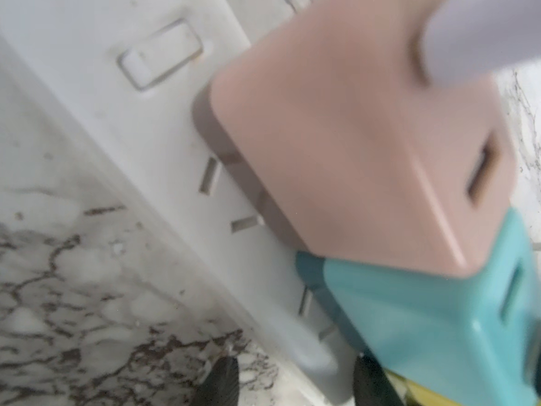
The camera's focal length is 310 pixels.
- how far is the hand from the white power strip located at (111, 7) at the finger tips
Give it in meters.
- approximately 0.105 meters
